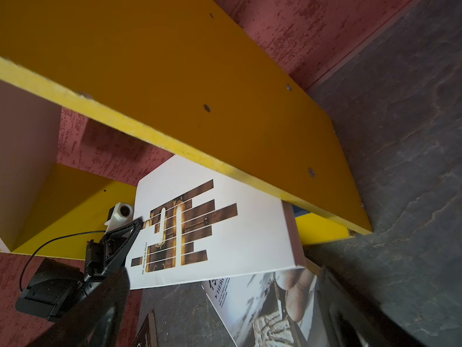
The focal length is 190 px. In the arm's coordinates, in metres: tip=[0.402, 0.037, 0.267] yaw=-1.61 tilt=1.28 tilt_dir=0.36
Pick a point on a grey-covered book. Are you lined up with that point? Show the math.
Grey-covered book: at (261, 306)
Going straight down, the gripper lands at: (399, 305)
Offset right in the image ≈ -0.161 m
Offset up in the image ≈ 0.003 m
Image right, in the arm's axes = (cos(yaw), sin(yaw)) = (cos(-1.61), sin(-1.61)) = (-0.039, -0.999)
Image up, in the arm's axes = (-sin(yaw), cos(yaw)) = (0.999, -0.039)
Move = offset right × image right + offset up × image up = -0.161 × (-0.039, -0.999) + 0.003 × (0.999, -0.039) = (0.009, 0.161) m
Target = tip + move = (0.402, 0.037) + (0.009, 0.161) = (0.411, 0.198) m
Distance to move = √(0.009² + 0.161²) = 0.161 m
Lined up (within 0.02 m)? 0.161 ≥ 0.02, so no
